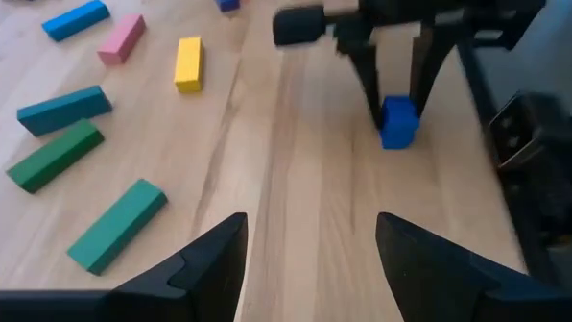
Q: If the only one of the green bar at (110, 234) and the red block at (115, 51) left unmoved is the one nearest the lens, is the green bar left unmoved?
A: Yes.
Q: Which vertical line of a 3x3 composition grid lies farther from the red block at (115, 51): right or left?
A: Right.
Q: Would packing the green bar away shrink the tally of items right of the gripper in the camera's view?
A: No.
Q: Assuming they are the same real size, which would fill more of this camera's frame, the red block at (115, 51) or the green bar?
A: The green bar.
